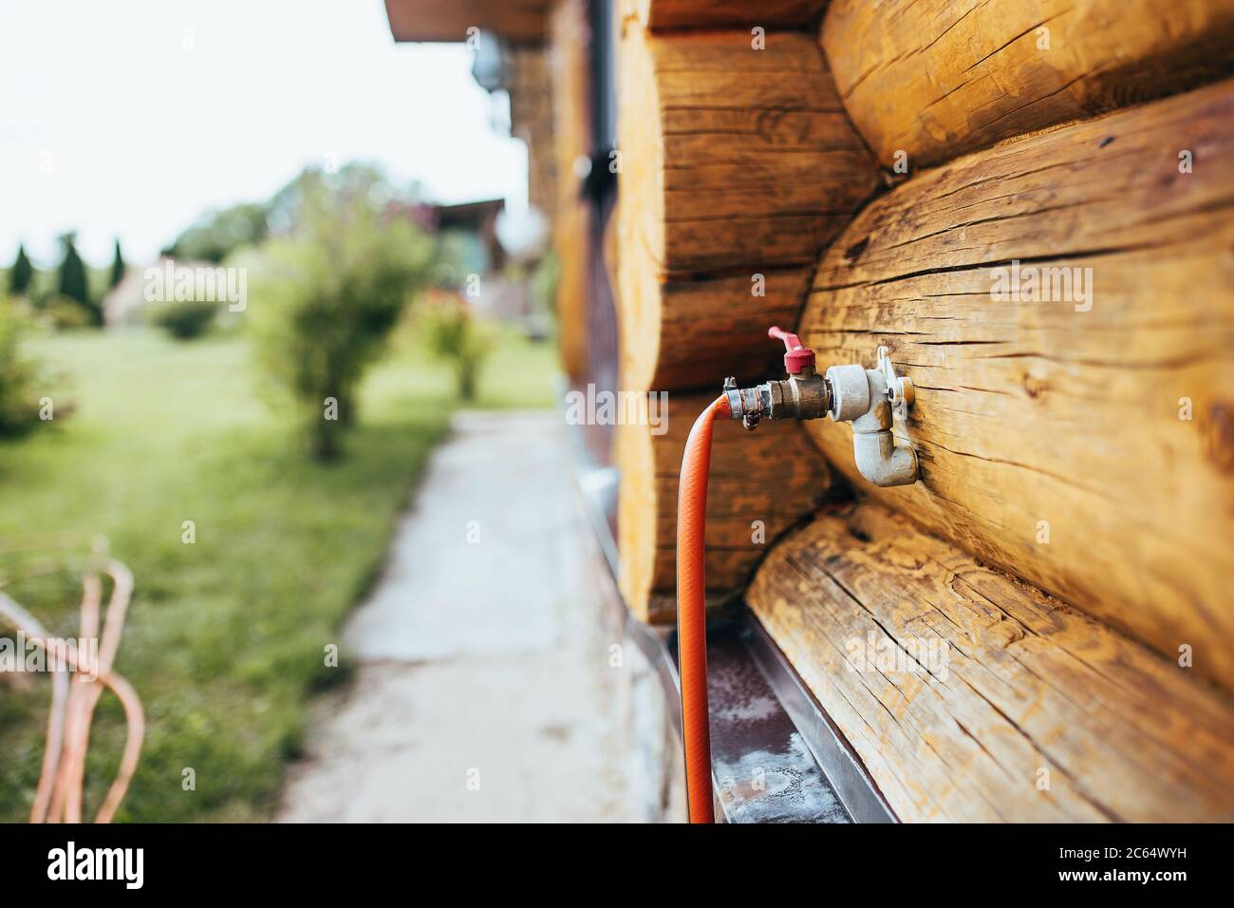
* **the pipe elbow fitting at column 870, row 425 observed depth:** 61.2cm
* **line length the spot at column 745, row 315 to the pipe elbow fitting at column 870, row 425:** 21.8cm
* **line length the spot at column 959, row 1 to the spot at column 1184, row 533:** 37.7cm
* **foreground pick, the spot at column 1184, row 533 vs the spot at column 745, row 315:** The spot at column 1184, row 533
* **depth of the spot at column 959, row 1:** 57.9cm
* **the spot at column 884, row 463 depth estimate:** 61.1cm
